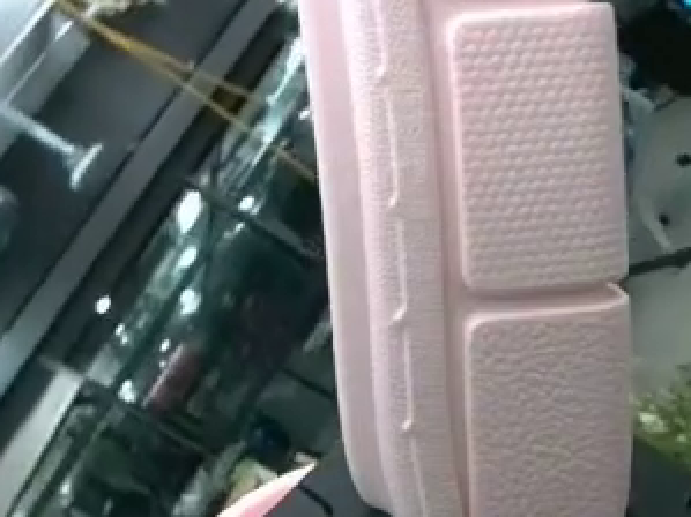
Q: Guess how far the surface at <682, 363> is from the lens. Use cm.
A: About 237.2 cm.
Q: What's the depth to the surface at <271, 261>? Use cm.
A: It's about 495.4 cm away.
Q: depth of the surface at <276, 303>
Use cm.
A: The surface at <276, 303> sits about 494.1 cm away.
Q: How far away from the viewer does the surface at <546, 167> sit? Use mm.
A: Estimated at 60 mm.
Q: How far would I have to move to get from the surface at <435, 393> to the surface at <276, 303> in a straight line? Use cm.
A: That's roughly 490.6 cm.
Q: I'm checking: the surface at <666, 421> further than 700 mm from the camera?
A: no
